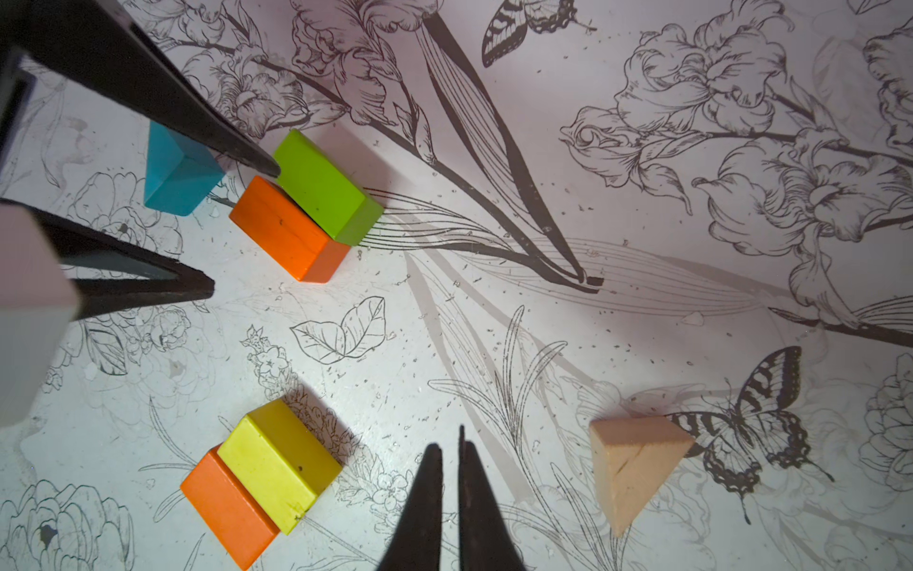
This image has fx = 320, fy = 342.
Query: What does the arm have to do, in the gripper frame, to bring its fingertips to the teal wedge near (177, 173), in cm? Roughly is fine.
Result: left 17 centimeters, up 5 centimeters, forward 14 centimeters
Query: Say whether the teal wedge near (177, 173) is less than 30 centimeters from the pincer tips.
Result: yes
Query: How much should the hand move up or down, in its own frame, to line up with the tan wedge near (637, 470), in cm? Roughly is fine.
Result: down 6 centimeters
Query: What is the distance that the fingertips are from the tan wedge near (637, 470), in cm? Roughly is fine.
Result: about 11 centimeters
